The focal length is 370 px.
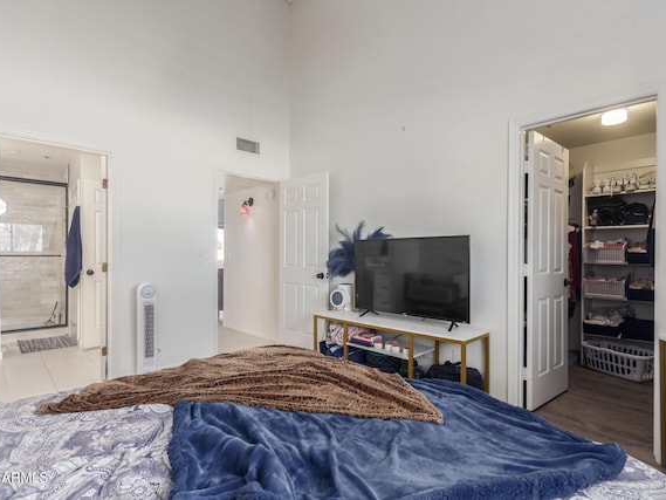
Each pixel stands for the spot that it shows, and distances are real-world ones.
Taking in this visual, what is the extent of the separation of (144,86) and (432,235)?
301cm

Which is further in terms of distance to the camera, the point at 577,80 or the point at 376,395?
the point at 577,80

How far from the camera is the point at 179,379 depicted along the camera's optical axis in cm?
162

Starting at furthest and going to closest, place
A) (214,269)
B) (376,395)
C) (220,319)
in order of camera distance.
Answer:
(220,319) > (214,269) > (376,395)

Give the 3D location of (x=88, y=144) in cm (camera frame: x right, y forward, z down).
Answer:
(-209, 319, -90)

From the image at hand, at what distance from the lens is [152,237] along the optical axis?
354cm

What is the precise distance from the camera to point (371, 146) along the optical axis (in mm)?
3677

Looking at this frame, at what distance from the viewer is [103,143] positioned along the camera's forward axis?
3266 millimetres

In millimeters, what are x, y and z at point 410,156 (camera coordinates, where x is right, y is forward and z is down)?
(709, 3355, -857)

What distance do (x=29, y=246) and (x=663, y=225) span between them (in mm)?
7610

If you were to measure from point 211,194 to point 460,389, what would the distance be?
3.20 m

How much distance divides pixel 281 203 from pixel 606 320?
12.3 feet

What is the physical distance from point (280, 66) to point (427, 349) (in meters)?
3.71

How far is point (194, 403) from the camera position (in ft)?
4.47

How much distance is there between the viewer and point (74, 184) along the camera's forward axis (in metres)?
5.31

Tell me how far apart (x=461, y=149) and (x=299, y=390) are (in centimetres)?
239

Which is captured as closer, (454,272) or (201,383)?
(201,383)

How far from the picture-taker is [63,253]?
19.8ft

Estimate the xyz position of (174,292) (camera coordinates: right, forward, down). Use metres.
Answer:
(-1.57, 3.69, 0.42)

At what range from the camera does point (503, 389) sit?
2739mm

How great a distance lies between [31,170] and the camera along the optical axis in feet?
19.1

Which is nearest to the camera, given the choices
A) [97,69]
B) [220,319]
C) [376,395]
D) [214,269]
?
[376,395]
